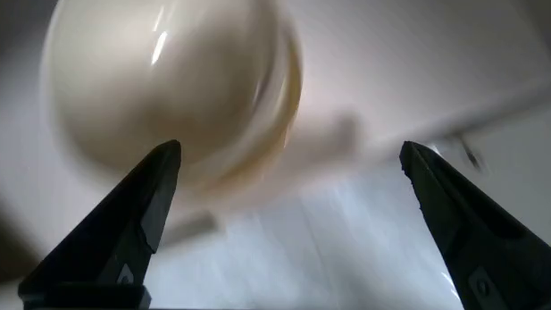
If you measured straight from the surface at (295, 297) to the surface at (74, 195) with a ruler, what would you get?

~0.479 meters.

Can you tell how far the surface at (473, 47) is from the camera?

~0.168 meters.

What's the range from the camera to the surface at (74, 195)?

~0.254 meters.

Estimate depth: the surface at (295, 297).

~0.596 meters.

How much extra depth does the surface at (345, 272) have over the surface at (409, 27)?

~0.389 meters.

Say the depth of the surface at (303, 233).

~0.595 meters.

